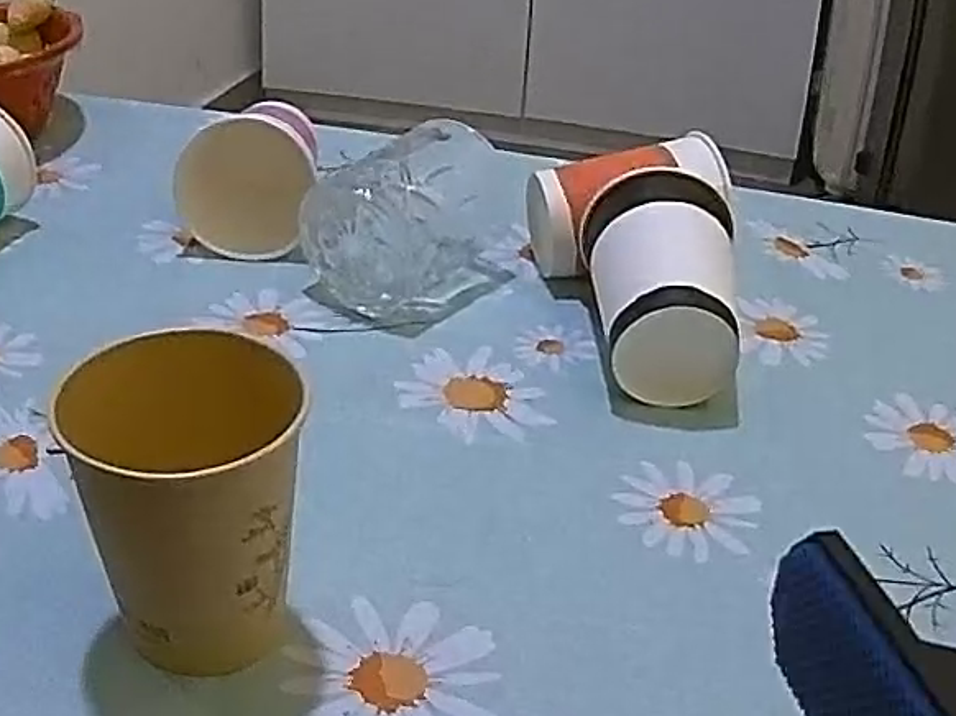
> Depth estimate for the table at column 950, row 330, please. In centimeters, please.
46.5 centimeters
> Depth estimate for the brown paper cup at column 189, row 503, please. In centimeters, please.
24.2 centimeters
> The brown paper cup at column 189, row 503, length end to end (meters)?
0.102 meters
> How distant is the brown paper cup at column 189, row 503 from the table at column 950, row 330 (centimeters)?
41.7 centimeters
